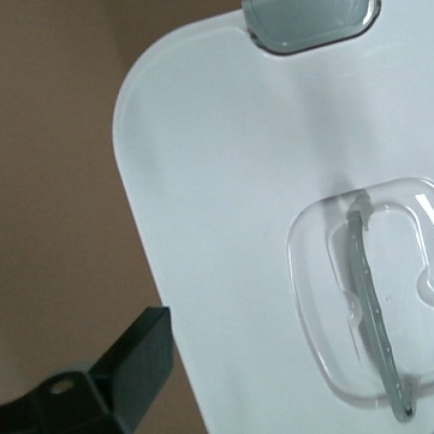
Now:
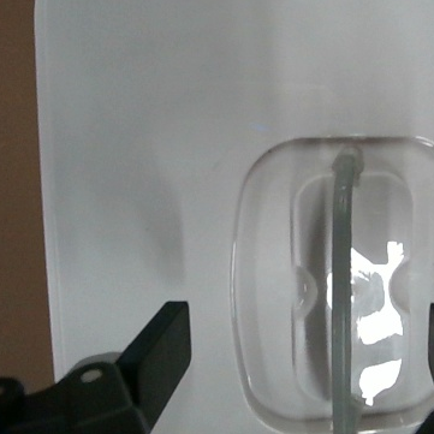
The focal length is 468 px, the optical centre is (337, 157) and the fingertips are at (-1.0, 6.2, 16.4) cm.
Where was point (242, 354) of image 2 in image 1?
[319, 359]
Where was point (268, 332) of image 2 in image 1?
[334, 340]
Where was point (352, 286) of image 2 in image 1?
[382, 300]
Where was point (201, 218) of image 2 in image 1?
[265, 271]
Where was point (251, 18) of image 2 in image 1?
[262, 123]
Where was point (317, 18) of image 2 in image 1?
[309, 110]
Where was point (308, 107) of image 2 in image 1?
[321, 176]
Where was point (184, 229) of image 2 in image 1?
[256, 281]
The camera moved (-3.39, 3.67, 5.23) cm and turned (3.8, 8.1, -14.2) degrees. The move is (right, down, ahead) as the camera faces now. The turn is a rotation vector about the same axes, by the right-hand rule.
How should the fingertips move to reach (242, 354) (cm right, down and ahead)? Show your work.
In image 1: (319, 359)
Lens distortion: small
Corrected for the turn = (319, 359) rotated by (-3.8, -8.1, 14.2) degrees = (195, 382)
Shift in x = 195 - 242 = -47 px
Pixels from centre = 195 - 337 = -142 px
Depth = (focal length * move right - pixels from centre * move ahead) / shift = (468 * (-3.39) - (-142) * 5.23) / (-47) = (-1586.52 - (-742.66)) / (-47) = -843.86 / (-47) = 18.0 cm
Right of the camera = (x - centre x) * depth / focal length = (242 - 337) * 18.0 / 468 = -3.7 cm
Down from the camera = (y - centre y) * depth / focal length = (354 - 157) * 18.0 / 468 = 7.6 cm
From the fingertips = (right, down, depth) - fingertips = (-3.7, 7.6, 18.0) - (-1.0, 6.2, 16.4) = (-2.7, 1.4, 1.6) cm
Between the fingers? maybe
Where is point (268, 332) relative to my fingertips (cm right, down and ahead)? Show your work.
In image 1: (334, 340)
Lens distortion: small
Corrected for the turn = (334, 340) rotated by (-3.8, -8.1, 14.2) degrees = (216, 365)
Shift in x = 216 - 268 = -52 px
Pixels from centre = 216 - 337 = -121 px
Depth = (focal length * move right - pixels from centre * move ahead) / shift = (468 * (-3.39) - (-121) * 5.23) / (-52) = (-1586.52 - (-632.83)) / (-52) = -953.69 / (-52) = 18.3 cm
Right of the camera = (x - centre x) * depth / focal length = (268 - 337) * 18.3 / 468 = -2.7 cm
Down from the camera = (y - centre y) * depth / focal length = (332 - 157) * 18.3 / 468 = 6.8 cm
From the fingertips = (right, down, depth) - fingertips = (-2.7, 6.8, 18.3) - (-1.0, 6.2, 16.4) = (-1.7, 0.6, 1.9) cm
Between the fingers? no
